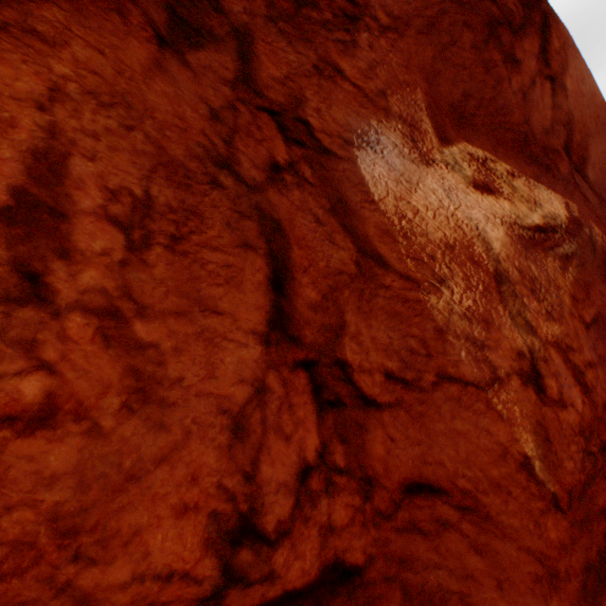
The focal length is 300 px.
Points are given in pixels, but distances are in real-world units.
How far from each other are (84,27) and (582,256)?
5346mm

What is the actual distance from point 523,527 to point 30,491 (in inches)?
134

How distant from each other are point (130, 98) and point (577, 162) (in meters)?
6.72

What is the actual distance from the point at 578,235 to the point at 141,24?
16.9 feet

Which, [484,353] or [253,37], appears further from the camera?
[253,37]

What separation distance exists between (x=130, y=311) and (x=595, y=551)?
428 cm

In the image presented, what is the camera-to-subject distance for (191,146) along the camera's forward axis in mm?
2152

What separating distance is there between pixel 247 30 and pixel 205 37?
0.57 m

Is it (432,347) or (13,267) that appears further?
(432,347)

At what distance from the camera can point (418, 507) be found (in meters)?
2.54

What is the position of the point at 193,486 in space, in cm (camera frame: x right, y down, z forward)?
(-58, 98, 162)

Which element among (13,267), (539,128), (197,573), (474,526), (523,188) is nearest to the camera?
(13,267)

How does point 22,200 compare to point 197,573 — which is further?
point 197,573

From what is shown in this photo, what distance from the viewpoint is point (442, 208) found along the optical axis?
3225 millimetres

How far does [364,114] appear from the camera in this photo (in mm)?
3498

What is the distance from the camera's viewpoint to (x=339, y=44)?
12.1 feet

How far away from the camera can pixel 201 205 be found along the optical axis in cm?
203

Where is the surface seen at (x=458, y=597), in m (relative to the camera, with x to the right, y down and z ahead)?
(1.22, 2.32, 2.38)

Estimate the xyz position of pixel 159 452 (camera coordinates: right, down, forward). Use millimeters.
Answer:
(-730, 759, 1543)

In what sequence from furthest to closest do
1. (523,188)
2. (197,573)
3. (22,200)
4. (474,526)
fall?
(523,188) > (474,526) > (197,573) > (22,200)

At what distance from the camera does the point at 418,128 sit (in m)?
3.75

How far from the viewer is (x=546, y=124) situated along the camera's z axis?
4.80m

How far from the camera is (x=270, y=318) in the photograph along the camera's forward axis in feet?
6.97
